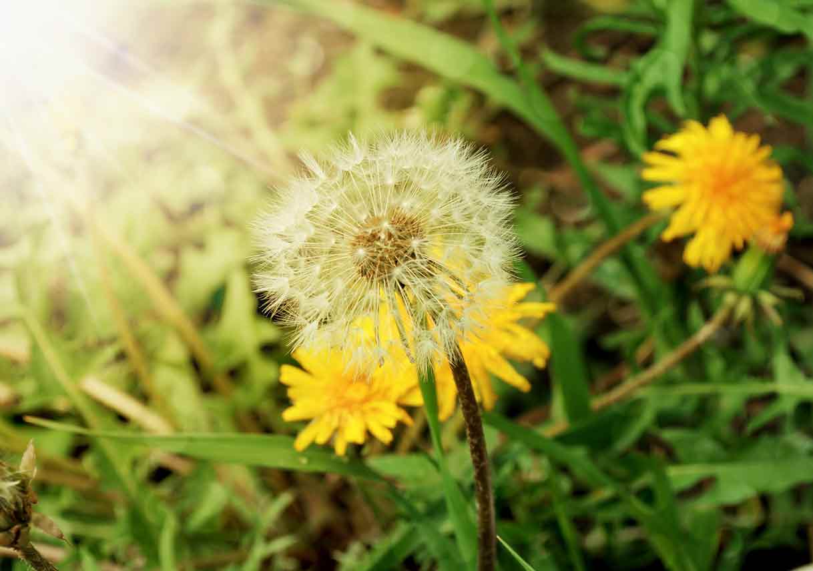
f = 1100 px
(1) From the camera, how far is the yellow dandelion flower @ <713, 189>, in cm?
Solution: Maybe 23.4 cm.
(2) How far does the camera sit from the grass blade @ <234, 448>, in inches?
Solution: I'd estimate 7.8 in.
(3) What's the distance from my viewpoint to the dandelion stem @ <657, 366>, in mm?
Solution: It's about 253 mm away.
